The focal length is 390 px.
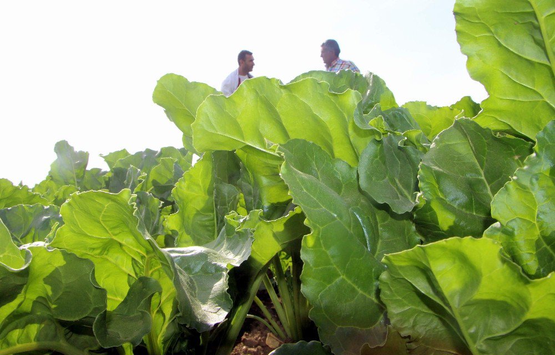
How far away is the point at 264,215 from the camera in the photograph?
982 millimetres

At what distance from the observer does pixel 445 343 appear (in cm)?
65

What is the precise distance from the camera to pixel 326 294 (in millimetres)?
682

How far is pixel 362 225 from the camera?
732 mm

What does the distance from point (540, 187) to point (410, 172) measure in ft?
0.86

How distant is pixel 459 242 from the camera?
1.66ft

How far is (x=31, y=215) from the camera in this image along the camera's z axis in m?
1.20

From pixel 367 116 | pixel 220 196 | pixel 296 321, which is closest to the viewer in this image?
pixel 367 116

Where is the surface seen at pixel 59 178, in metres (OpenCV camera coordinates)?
(-1.27, 0.01, 2.24)

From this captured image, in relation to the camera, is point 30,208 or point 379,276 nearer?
point 379,276

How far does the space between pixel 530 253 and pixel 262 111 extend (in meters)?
0.56

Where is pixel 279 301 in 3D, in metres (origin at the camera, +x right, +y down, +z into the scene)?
(0.01, 0.47, 1.48)

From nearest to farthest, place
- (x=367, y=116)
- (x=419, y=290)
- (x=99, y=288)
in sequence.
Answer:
(x=419, y=290) < (x=99, y=288) < (x=367, y=116)

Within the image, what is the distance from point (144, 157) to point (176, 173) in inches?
26.9

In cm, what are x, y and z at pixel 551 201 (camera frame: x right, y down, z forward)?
(41, 4, 58)

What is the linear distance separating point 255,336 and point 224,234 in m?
0.63

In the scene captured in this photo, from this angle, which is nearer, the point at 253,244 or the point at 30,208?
the point at 253,244

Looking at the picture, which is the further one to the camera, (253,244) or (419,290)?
(253,244)

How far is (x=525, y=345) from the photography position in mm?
574

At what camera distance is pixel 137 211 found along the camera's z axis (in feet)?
2.42

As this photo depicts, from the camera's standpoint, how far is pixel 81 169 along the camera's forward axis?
7.21 feet

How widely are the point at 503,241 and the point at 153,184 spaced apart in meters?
1.27

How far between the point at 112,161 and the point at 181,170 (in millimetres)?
937
